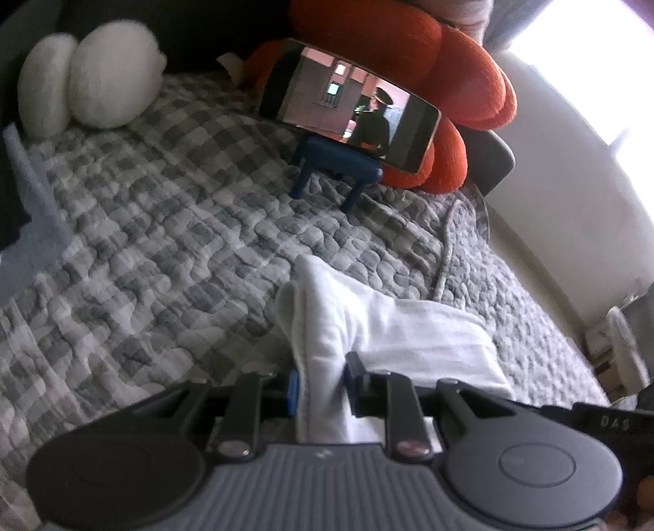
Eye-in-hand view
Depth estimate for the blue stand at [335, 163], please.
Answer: 0.245 m
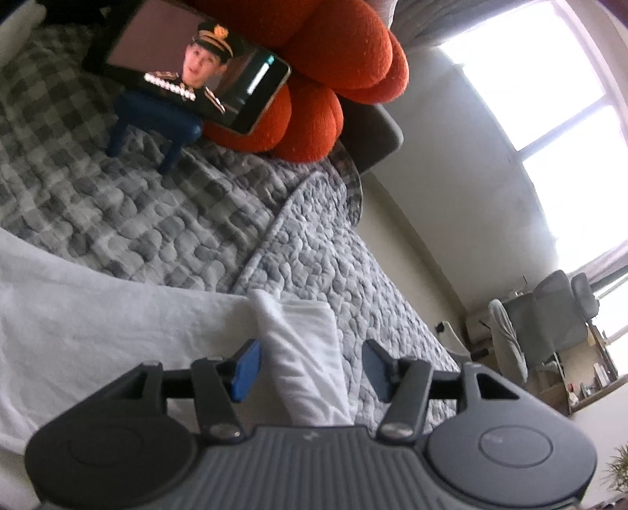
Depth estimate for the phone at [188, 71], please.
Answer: 0.171 m
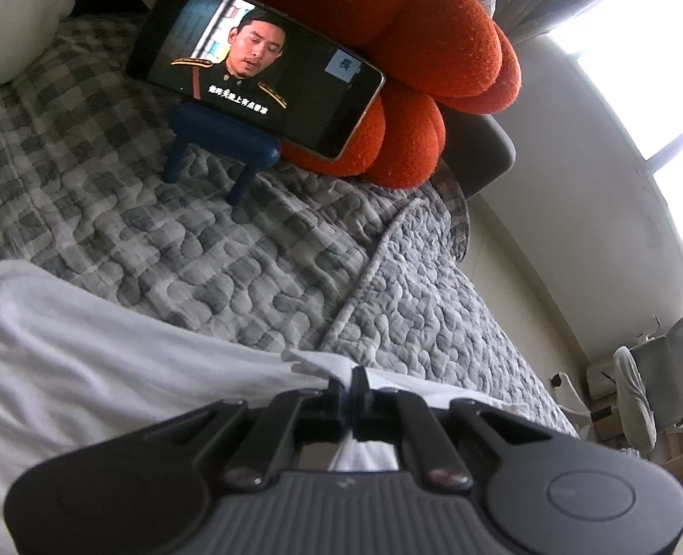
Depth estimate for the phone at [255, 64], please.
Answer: 0.189 m
